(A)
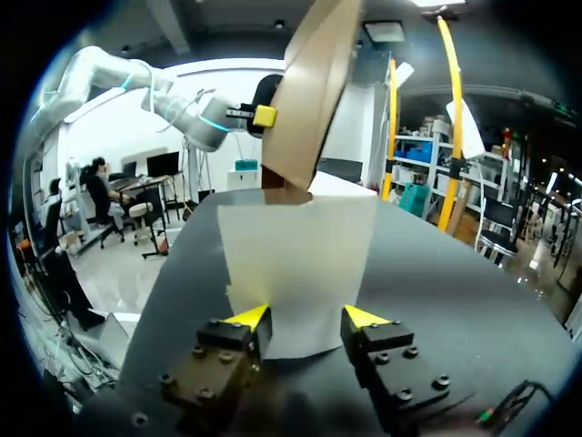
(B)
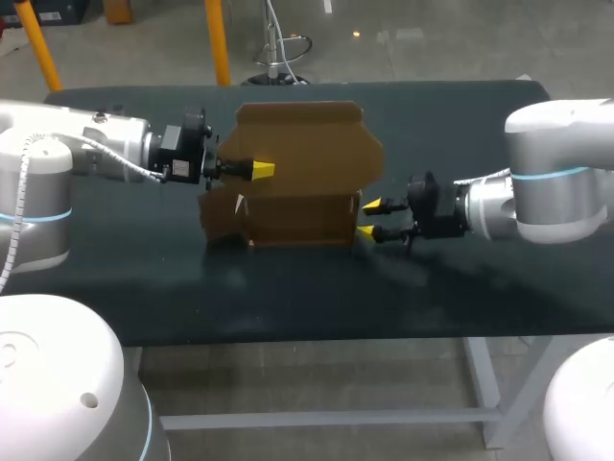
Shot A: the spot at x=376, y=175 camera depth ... 343.7 centimetres
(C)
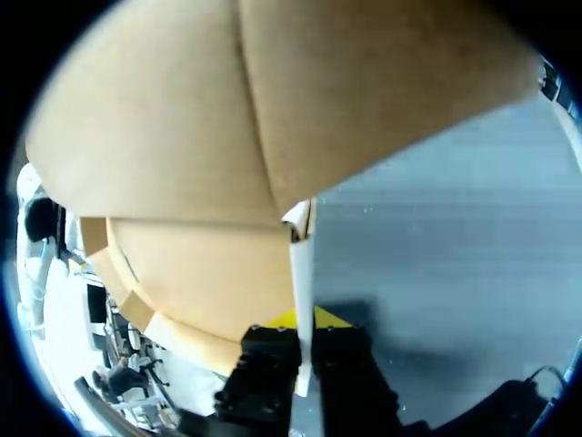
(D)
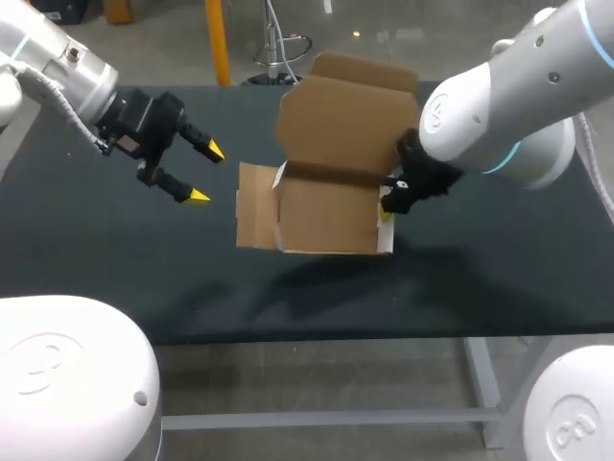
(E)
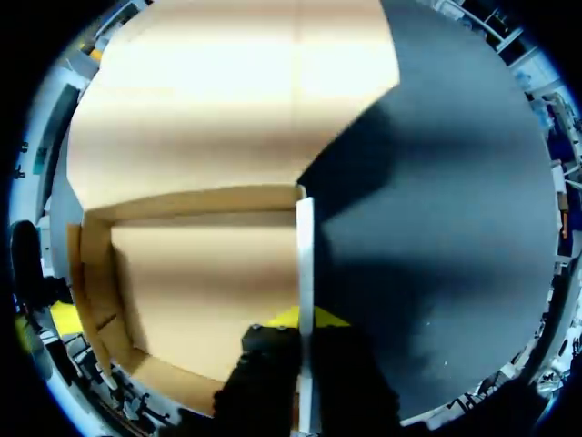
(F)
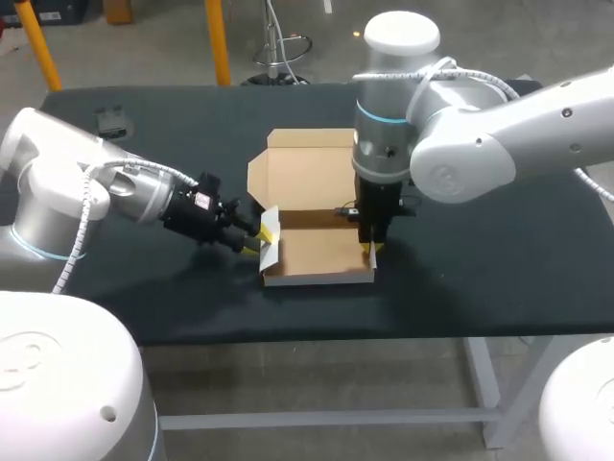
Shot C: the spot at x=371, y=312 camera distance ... 15.1 centimetres
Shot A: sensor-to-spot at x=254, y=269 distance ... 10.3 centimetres
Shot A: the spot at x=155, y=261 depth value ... 140.5 centimetres
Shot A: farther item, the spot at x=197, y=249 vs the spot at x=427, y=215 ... the spot at x=427, y=215
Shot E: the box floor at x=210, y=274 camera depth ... 11.2 centimetres
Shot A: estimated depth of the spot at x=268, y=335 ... 10.3 centimetres
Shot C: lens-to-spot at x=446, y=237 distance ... 13.6 centimetres
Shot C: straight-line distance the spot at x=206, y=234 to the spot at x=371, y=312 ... 14.4 centimetres
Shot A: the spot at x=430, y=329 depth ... 16.5 centimetres
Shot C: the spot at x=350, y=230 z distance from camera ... 17.6 centimetres
